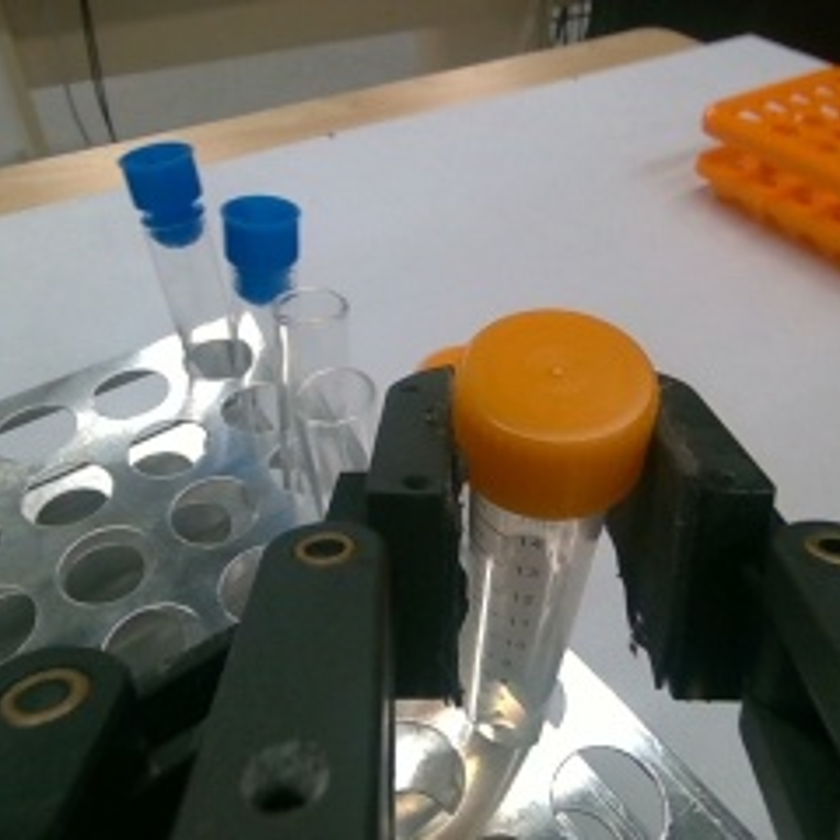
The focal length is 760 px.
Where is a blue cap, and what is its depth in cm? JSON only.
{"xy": [260, 218], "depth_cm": 15.5}
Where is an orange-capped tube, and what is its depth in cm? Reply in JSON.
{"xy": [554, 376], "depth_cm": 9.4}
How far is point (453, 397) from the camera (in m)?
0.094
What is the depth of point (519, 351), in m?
0.096
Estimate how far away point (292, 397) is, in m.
0.159
